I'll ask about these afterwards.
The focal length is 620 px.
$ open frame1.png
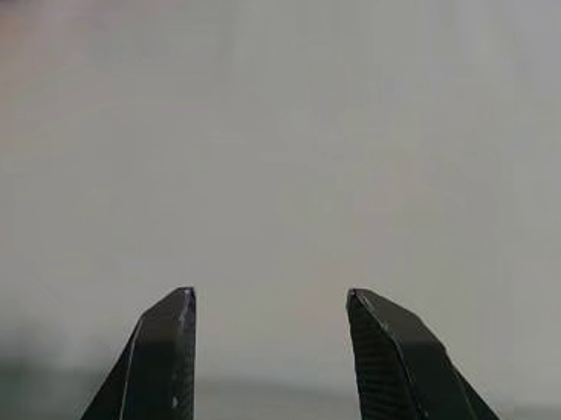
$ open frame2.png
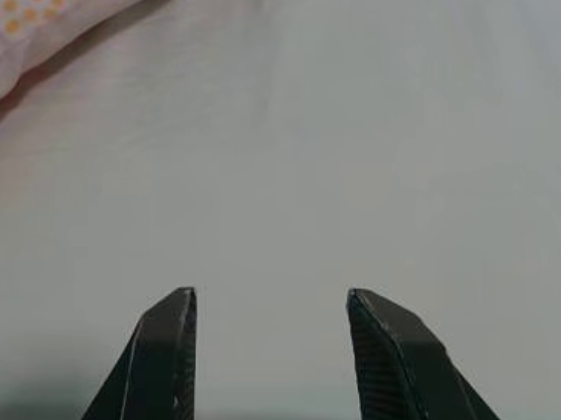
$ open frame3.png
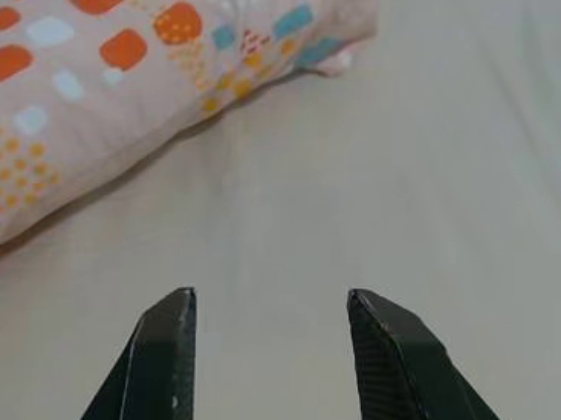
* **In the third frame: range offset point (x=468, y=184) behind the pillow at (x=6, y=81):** 150 millimetres
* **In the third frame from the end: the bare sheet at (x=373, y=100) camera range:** 382 millimetres
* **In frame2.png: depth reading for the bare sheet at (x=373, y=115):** 400 millimetres
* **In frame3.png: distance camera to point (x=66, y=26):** 396 millimetres
